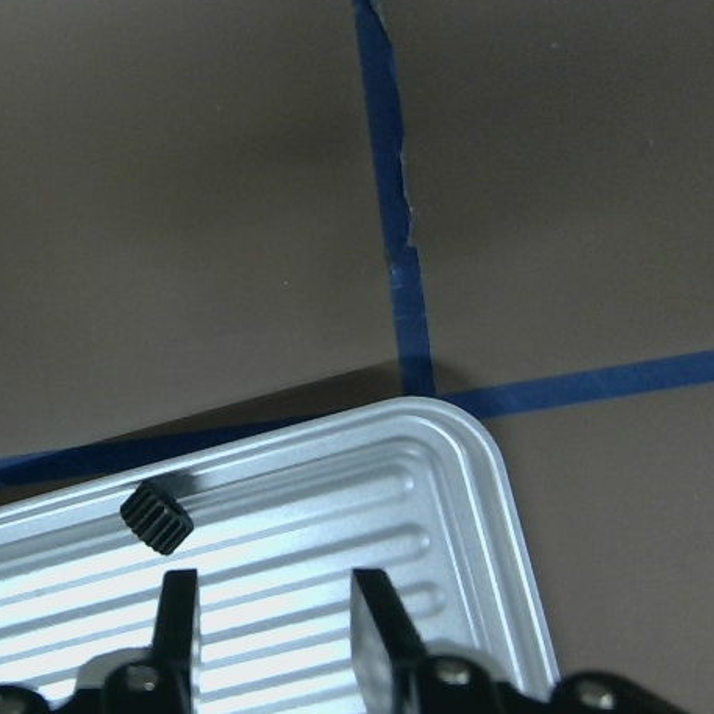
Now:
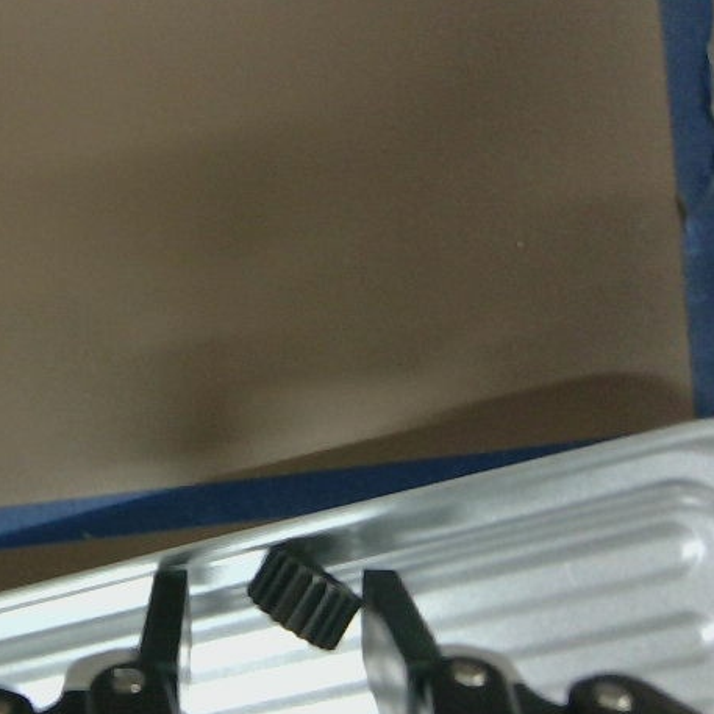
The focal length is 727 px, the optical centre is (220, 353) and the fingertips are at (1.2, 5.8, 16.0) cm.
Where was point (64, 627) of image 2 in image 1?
out of view
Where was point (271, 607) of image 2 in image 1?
[134, 526]
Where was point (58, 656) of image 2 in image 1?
out of view
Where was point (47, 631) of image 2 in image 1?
out of view
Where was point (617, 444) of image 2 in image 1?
[357, 411]
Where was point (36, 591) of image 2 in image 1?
out of view
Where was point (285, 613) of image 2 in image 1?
[141, 530]
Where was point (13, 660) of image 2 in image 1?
out of view
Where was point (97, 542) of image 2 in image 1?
[10, 488]
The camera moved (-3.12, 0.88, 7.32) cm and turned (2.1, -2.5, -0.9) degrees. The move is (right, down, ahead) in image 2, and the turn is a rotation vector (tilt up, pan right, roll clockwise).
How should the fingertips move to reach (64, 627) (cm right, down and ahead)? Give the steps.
Match in image 1: out of view, so can't triangulate
Estimated depth ≈ 17.0 cm
Right of the camera = (x - centre x) · depth / focal length = (64 - 220) · 17.0 / 727 = -3.6 cm
Down from the camera = (y - centre y) · depth / focal length = (627 - 353) · 17.0 / 727 = 6.4 cm
Offset = (right, down, depth) - fingertips = (-3.6, 6.4, 17.0) - (1.2, 5.8, 16.0) = (-4.8, 0.6, 1.0) cm
Would the fingertips close on that exact spot? maybe
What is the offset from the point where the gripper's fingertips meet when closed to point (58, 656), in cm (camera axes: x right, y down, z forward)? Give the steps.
Match in image 1: out of view, so can't triangulate
Estimated depth ≈ 17.2 cm
Right of the camera = (x - centre x) · depth / focal length = (58 - 220) · 17.2 / 727 = -3.8 cm
Down from the camera = (y - centre y) · depth / focal length = (656 - 353) · 17.2 / 727 = 7.2 cm
Offset = (right, down, depth) - fingertips = (-3.8, 7.2, 17.2) - (1.2, 5.8, 16.0) = (-5.0, 1.4, 1.2) cm
Would the fingertips close on that exact spot? no
